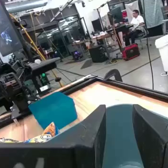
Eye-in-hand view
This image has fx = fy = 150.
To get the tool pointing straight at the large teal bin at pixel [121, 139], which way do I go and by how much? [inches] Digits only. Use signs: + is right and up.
0.6, -5.2
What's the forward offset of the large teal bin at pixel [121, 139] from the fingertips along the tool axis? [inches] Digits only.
4.9
